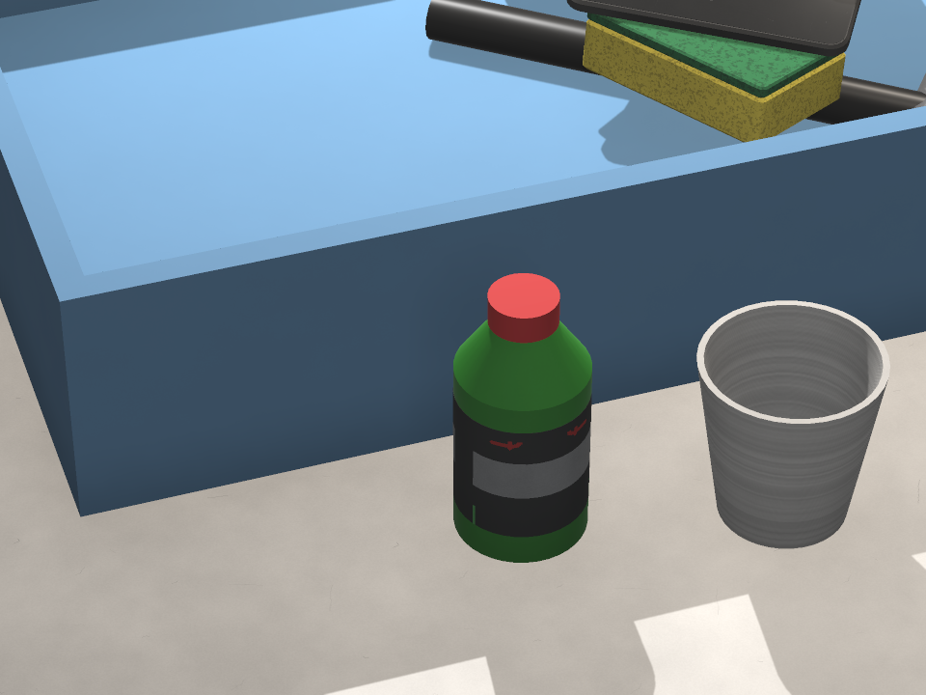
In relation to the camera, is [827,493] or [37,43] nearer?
[827,493]

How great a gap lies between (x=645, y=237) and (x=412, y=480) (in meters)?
0.148

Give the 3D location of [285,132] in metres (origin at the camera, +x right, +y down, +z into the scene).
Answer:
(-0.088, -0.107, 1.694)

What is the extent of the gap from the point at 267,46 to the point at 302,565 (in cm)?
38.8

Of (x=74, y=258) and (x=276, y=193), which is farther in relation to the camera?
(x=276, y=193)

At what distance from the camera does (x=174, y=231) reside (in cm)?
163.2

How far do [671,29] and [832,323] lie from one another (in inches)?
9.90

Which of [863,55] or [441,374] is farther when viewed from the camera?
[863,55]

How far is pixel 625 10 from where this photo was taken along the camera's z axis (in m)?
1.660

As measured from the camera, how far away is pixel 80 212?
164.3cm

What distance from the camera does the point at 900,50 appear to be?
1.750 metres

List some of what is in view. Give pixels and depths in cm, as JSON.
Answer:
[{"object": "sponge", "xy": [714, 75], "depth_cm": 163.3}, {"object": "cup", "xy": [790, 378], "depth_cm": 148.2}]

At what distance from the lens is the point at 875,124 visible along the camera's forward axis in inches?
59.06

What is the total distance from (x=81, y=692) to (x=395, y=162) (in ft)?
1.257

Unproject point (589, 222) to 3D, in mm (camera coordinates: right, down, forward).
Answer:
(55, -54, 1470)

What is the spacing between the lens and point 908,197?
152.2 centimetres

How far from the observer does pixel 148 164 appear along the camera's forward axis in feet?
5.491

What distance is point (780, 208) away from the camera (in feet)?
4.926
